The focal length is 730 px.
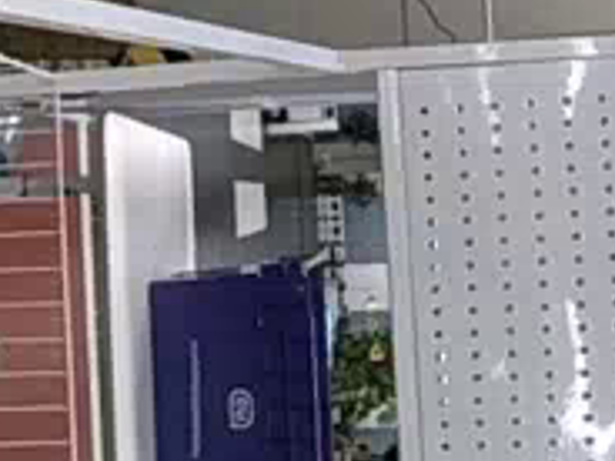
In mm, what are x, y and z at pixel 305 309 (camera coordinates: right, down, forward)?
(-5, 146, 1392)

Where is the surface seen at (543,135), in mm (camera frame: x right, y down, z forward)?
(163, -67, 506)

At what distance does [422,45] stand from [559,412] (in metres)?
1.774

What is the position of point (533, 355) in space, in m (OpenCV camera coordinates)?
(0.155, 0.086, 0.515)

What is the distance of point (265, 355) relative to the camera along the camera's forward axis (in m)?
1.407

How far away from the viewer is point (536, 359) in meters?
0.516

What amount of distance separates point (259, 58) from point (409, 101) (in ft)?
0.406

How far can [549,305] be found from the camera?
1.685 ft

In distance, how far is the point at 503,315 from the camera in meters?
0.514

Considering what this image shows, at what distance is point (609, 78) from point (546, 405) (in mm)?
231

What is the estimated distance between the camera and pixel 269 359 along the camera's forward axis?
4.614ft

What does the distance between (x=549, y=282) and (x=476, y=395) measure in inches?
3.70

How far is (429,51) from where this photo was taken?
1.647ft

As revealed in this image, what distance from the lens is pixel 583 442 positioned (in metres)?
0.519

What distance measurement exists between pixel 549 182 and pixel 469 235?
6.7 centimetres

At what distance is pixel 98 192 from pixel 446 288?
93.2cm

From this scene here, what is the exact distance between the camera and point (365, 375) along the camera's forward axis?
29.496ft

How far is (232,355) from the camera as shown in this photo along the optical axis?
142.0 centimetres
